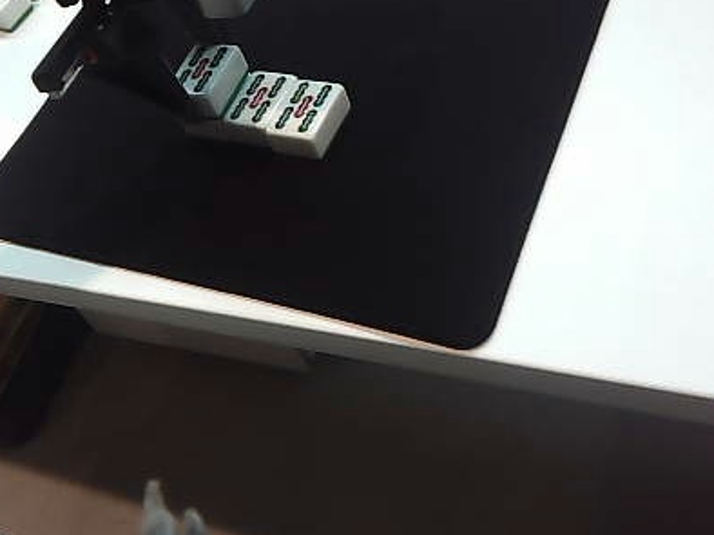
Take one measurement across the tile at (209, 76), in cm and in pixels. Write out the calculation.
Physical size ≈ 3.6 cm
Opposite edges: (184, 61), (234, 91)
Size in the image = √((234 − 184)² + (91 − 61)²) = 58 px
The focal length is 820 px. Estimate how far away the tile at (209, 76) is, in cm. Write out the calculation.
Distance from the camera = focal length × physical size / size in the image = 820 × 3.6 / 58 = 50.9 cm
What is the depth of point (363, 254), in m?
0.42
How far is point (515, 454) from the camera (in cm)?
104.9
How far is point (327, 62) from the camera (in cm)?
52.7
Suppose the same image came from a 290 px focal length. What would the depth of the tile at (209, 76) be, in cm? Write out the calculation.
Distance from the camera = focal length × physical size / size in the image = 290 × 3.6 / 58 = 18.0 cm
